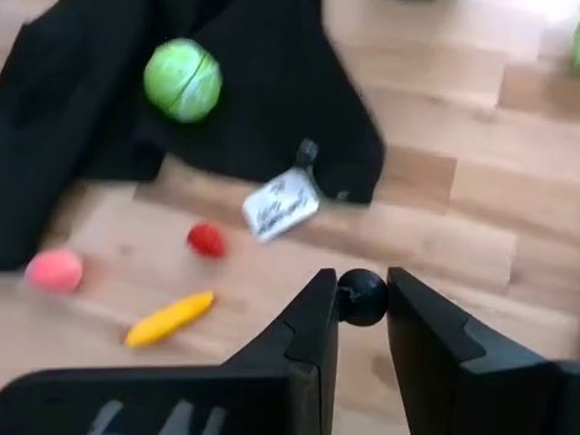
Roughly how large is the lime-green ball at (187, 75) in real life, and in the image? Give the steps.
Actual size ≈ 5.3 cm
Edges: (157, 106), (209, 54)
Size in pixels = sqrt((209 - 157)^2 + (106 - 54)^2) = 74 px
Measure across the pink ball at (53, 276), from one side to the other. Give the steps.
Actual size ≈ 3.1 cm
Edges: (53, 249), (53, 293)
Size in pixels = 293 - 249 = 44 px
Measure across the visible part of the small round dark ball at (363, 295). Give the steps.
Actual size ≈ 1.5 cm
Edges: (363, 268), (363, 326)
Size in pixels = 326 - 268 = 58 px
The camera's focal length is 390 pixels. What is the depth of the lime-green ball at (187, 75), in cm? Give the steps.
Distance = focal length * actual size / size in pixels = 390 * 5.3 / 74 = 27.9 cm
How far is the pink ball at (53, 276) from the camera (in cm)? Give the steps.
Distance = focal length * actual size / size in pixels = 390 * 3.1 / 44 = 27.5 cm
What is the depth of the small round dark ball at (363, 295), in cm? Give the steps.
Distance = focal length * actual size / size in pixels = 390 * 1.5 / 58 = 10.1 cm
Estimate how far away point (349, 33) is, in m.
0.308
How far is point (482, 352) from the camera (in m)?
0.061
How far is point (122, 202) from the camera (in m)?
0.301
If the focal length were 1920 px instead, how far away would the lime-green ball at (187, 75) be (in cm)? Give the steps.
Distance = focal length * actual size / size in pixels = 1920 * 5.3 / 74 = 137.5 cm
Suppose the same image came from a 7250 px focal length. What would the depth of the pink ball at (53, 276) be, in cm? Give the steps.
Distance = focal length * actual size / size in pixels = 7250 * 3.1 / 44 = 510.8 cm
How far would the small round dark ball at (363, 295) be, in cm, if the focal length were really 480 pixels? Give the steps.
Distance = focal length * actual size / size in pixels = 480 * 1.5 / 58 = 12.4 cm
